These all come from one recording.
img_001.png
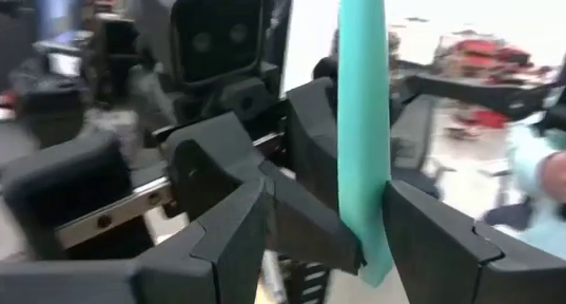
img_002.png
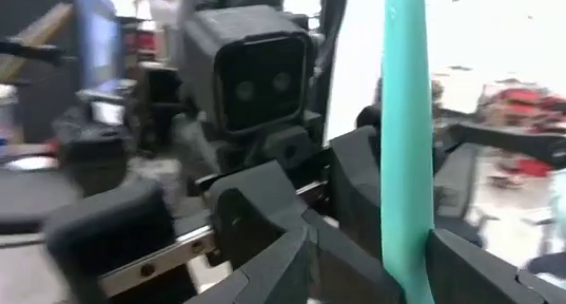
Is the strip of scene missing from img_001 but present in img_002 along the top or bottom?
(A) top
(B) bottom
A
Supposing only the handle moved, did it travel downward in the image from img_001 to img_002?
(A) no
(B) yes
B
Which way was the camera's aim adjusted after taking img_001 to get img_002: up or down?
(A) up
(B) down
A
